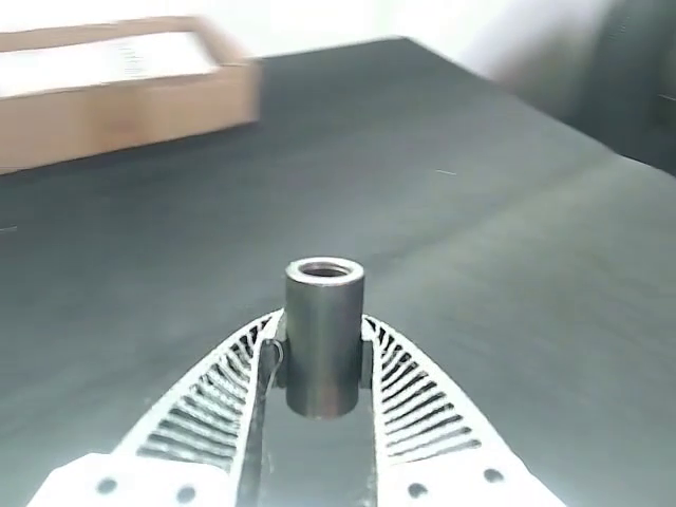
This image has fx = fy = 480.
* **farther of point (584, 265) and point (118, 474):** point (584, 265)
* **range to the sleeve at (324, 349):** 12 cm
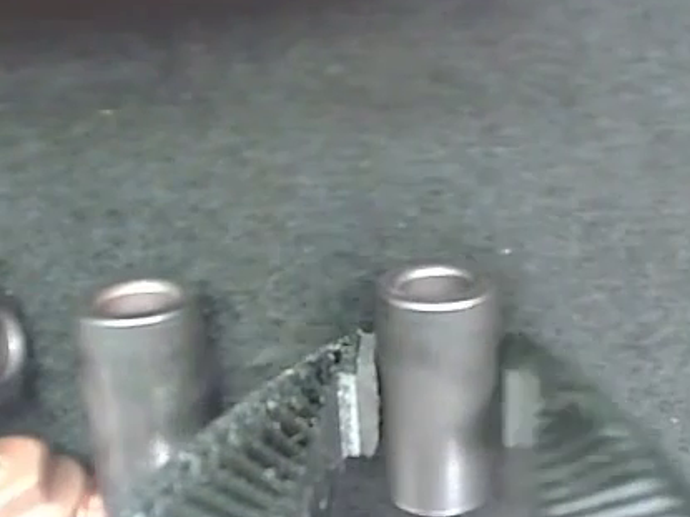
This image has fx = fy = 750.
* **range to the upright sleeve at (438, 418):** 11 cm
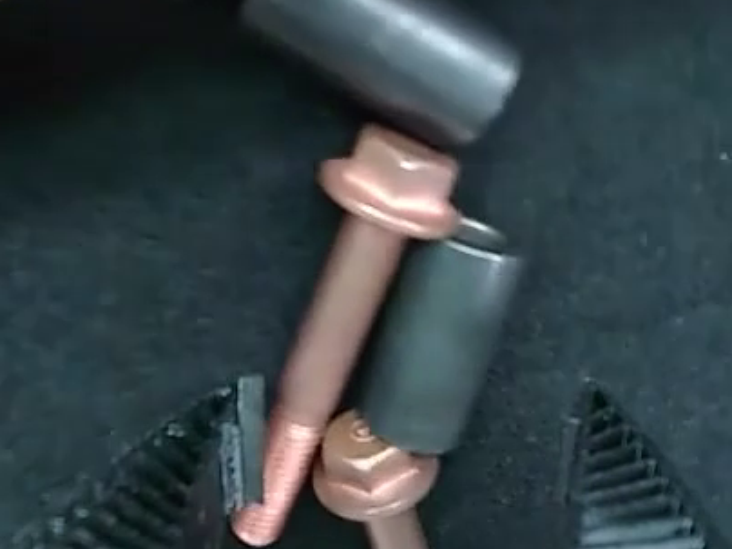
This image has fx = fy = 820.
* **range to point (227, 419):** 11 cm
